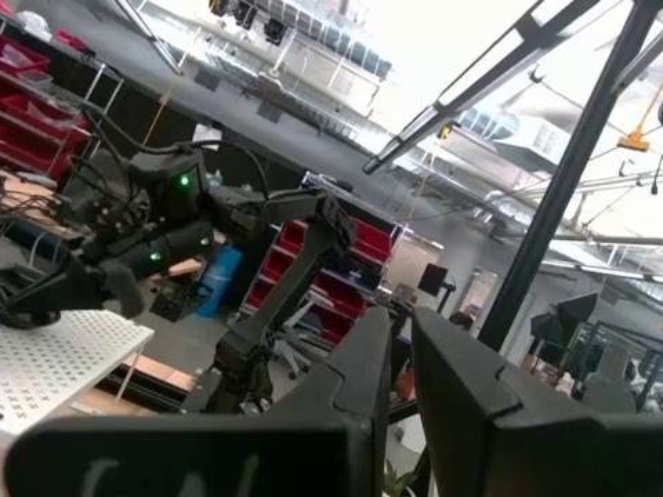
closest between the point at column 455, row 174 and the point at column 192, row 240: The point at column 192, row 240.
the point at column 623, row 126 range from camera: 294 centimeters.
farther object (the point at column 272, row 29 | the point at column 191, row 164): The point at column 272, row 29.
the point at column 399, row 69 depth value: 350 centimeters.
the point at column 636, row 39 distance from viewpoint: 64 centimeters.
